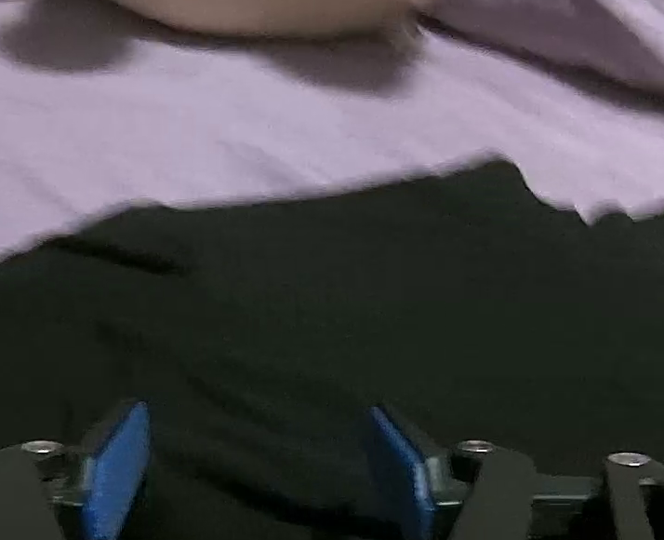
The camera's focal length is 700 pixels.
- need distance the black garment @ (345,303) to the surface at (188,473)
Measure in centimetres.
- 9.2 centimetres.
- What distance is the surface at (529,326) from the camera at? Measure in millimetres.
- 263 millimetres.
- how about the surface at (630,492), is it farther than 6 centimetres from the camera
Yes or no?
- Yes.
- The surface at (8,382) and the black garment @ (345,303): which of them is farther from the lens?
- The black garment @ (345,303).
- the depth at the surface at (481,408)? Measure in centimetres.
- 22.7 centimetres.
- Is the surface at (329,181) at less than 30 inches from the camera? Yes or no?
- Yes.
